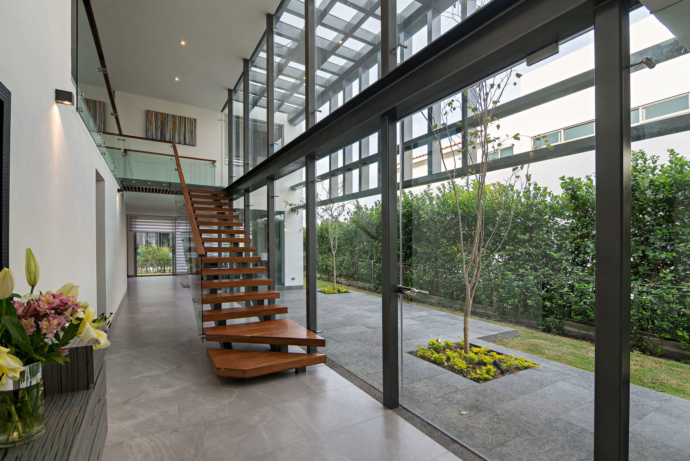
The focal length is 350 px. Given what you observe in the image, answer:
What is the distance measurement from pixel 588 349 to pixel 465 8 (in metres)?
2.20

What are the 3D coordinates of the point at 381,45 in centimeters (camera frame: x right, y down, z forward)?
(32, -164, 308)

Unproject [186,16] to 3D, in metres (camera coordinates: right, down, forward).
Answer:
(-2.77, -3.74, 6.06)

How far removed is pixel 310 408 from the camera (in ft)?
9.46

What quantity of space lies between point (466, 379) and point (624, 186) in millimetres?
1554

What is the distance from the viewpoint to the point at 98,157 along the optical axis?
16.8 feet

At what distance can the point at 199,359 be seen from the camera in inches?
164

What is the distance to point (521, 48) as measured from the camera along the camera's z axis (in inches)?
78.7

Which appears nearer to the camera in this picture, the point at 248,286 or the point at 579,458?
the point at 579,458

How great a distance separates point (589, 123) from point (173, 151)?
844cm

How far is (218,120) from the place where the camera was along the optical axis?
10.5m

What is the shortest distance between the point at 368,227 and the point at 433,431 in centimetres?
182

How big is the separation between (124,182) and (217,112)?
368 centimetres

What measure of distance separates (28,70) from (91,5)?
5127mm

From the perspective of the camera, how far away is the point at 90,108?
180 inches

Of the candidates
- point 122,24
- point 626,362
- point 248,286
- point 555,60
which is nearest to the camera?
point 626,362

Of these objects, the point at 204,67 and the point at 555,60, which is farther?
the point at 204,67

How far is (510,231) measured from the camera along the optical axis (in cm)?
211

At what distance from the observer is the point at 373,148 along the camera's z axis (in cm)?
351

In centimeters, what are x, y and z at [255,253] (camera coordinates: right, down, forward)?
(-169, 44, 654)

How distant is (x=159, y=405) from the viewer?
2.96 meters

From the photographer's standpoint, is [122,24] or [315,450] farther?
[122,24]

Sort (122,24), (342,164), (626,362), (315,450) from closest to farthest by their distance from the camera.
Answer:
1. (626,362)
2. (315,450)
3. (342,164)
4. (122,24)
